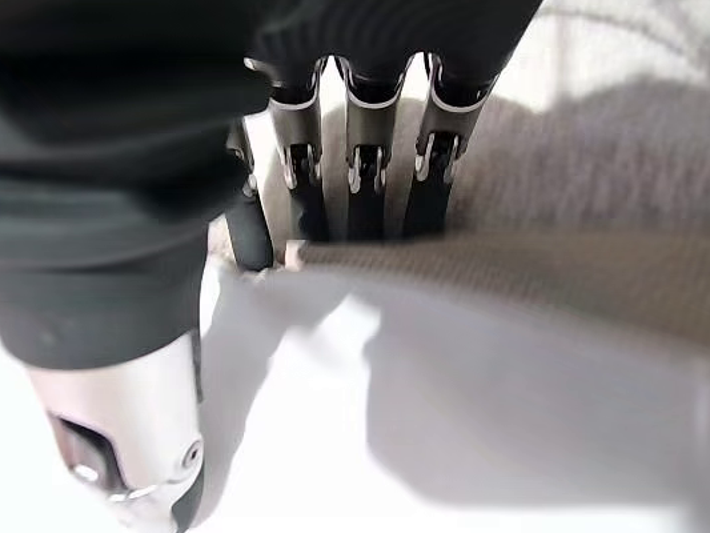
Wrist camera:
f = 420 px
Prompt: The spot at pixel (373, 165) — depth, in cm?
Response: The camera is 12.7 cm from the spot at pixel (373, 165).

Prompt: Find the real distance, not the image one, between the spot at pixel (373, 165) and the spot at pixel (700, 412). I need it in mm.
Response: Approximately 104 mm.

